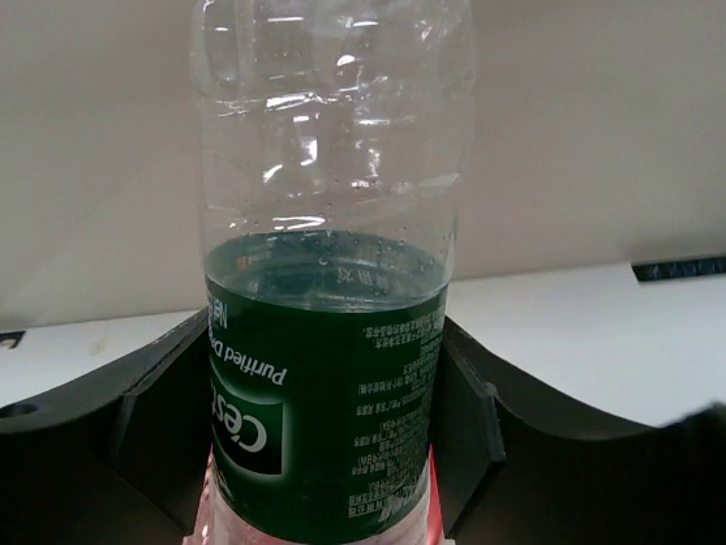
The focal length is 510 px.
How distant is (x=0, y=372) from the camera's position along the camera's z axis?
72.3 centimetres

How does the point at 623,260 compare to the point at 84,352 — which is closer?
the point at 623,260

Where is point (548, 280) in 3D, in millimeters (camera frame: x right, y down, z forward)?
(229, 10, 640)

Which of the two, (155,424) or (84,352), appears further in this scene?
(84,352)

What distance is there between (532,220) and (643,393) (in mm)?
213

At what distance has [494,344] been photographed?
1.941ft

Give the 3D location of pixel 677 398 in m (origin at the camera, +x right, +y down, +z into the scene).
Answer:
(0.306, 0.123, 0.504)

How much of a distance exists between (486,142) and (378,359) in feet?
1.51

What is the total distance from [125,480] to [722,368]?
59.1 centimetres

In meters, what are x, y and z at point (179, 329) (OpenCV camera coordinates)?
(-0.046, 0.014, 0.125)

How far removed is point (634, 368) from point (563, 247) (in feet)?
0.52

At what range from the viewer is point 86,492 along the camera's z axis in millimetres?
71

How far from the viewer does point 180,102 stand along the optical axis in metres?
0.49

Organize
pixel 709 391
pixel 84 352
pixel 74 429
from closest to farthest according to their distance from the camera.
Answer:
pixel 74 429 < pixel 709 391 < pixel 84 352

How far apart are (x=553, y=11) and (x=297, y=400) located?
17.39 inches

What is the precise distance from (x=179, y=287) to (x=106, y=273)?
0.10m

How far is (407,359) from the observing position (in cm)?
10.6

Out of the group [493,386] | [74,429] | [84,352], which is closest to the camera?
[74,429]

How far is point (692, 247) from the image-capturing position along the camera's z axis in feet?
2.00

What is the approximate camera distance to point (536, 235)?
23.92 inches

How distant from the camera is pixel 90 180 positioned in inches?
21.93

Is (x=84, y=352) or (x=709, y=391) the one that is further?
(x=84, y=352)

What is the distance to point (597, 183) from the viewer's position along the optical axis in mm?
553
